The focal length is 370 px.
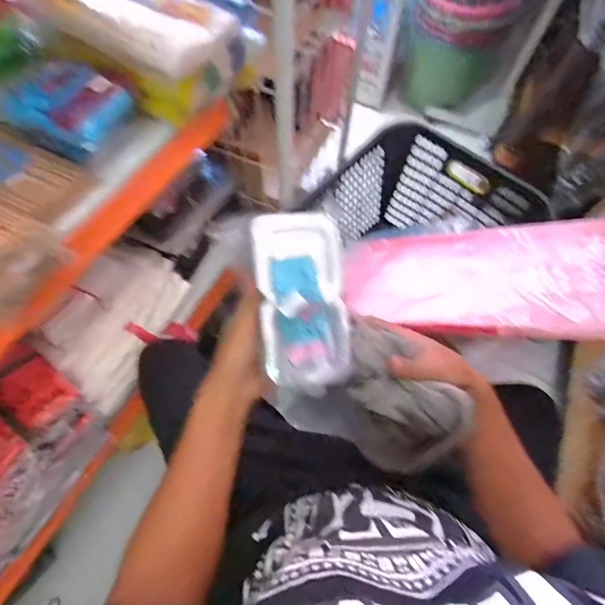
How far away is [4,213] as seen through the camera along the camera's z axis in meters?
0.347

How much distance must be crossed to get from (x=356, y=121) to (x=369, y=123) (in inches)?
2.07

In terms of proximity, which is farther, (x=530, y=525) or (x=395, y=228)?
(x=395, y=228)

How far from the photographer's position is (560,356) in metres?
0.975

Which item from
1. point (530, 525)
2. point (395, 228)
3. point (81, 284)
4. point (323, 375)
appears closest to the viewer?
point (323, 375)

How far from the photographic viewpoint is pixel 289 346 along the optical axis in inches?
12.32

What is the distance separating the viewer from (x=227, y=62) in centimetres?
46.6

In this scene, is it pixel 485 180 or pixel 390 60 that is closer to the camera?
pixel 485 180

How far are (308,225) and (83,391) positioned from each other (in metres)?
0.487

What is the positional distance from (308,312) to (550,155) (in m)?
1.003

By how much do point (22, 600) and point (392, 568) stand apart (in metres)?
0.867

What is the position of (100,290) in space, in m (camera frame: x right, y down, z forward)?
(-0.334, -0.020, 0.611)

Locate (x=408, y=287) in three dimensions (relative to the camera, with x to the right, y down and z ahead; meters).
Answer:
(0.226, -0.033, 0.785)

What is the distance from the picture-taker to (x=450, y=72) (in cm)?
126.7

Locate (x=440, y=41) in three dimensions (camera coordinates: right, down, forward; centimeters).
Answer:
(44.8, -84.5, 119.2)

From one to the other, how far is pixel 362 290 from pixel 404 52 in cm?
99.6

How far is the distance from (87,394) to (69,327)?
4.40 inches

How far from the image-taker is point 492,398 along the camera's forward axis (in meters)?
0.380

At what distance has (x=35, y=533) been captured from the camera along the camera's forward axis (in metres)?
0.571

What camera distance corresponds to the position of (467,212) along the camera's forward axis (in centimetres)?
86.5

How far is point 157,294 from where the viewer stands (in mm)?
684

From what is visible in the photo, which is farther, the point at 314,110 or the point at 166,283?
the point at 314,110

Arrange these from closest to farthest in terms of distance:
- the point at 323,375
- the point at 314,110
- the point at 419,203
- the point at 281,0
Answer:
1. the point at 323,375
2. the point at 281,0
3. the point at 314,110
4. the point at 419,203
